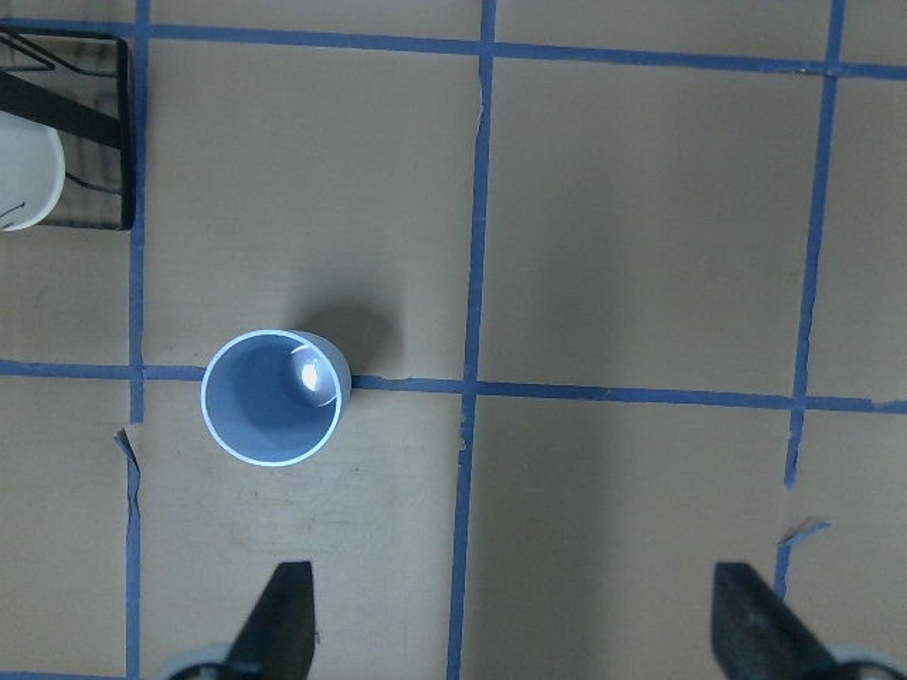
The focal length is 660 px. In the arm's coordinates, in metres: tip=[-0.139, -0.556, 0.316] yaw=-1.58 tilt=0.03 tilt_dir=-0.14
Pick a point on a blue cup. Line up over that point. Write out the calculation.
Blue cup: pixel (275, 386)
Going straight down, the gripper lands at: (473, 389)
Error right in the picture ≈ -0.143 m
Error up in the picture ≈ 0.005 m
Picture right, in the arm's axes = (cos(yaw), sin(yaw)) = (cos(-1.58), sin(-1.58)) = (-0.009, -1.000)
Picture up, in the arm's axes = (-sin(yaw), cos(yaw)) = (1.000, -0.009)
Move = error right × picture right + error up × picture up = -0.143 × (-0.009, -1.000) + 0.005 × (1.000, -0.009) = (0.006, 0.143) m
New position = tip + move = (-0.139, -0.556) + (0.006, 0.143) = (-0.133, -0.413) m
Length of the move = √(0.006² + 0.143²) = 0.143 m
Lined up before the move (within 0.02 m)? 0.143 ≥ 0.02, so no
